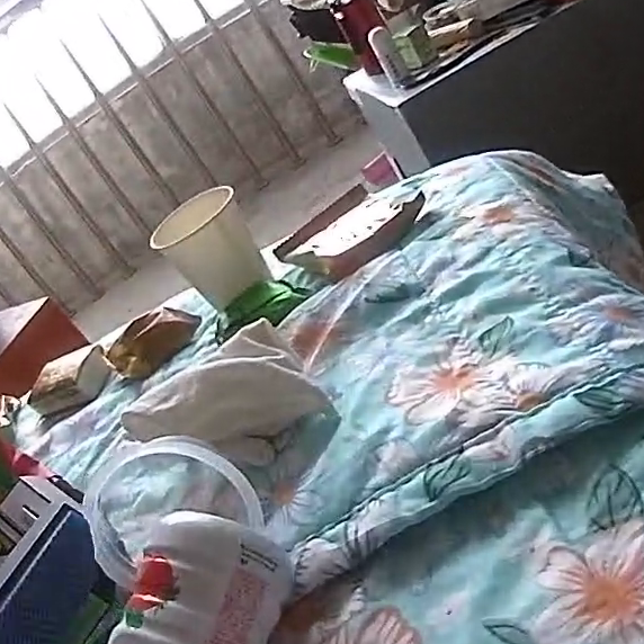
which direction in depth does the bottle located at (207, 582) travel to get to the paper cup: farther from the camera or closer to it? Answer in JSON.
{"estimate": "farther"}
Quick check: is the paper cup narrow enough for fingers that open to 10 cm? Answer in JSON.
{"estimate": true}
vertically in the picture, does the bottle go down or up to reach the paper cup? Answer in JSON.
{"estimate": "up"}
